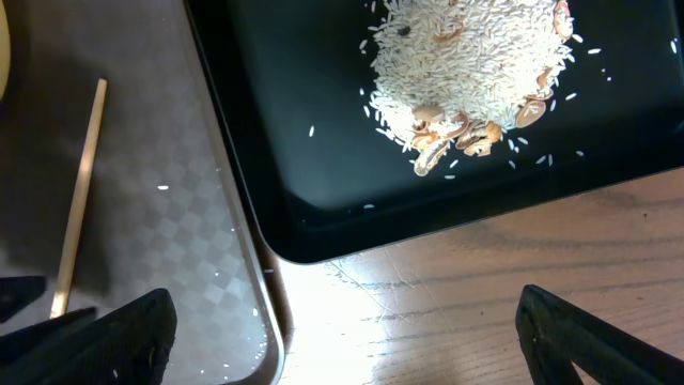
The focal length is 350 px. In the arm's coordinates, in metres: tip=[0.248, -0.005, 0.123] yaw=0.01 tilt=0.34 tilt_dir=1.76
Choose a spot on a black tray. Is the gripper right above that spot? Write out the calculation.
Black tray: at (320, 193)
Where the gripper would land: (352, 226)
Offset right in the image ≈ -0.022 m
Offset up in the image ≈ 0.020 m
Image right, in the arm's axes = (cos(yaw), sin(yaw)) = (cos(0.01), sin(0.01)) = (1.000, 0.010)
Image up, in the arm's axes = (-sin(yaw), cos(yaw)) = (-0.010, 1.000)
Move = offset right × image right + offset up × image up = -0.022 × (1.000, 0.010) + 0.020 × (-0.010, 1.000) = (-0.022, 0.020) m
New position = tip + move = (0.248, -0.005) + (-0.022, 0.020) = (0.226, 0.015) m
Length of the move = √((-0.022)² + 0.020²) = 0.030 m
Lined up (within 0.02 m)? 0.030 ≥ 0.02, so no
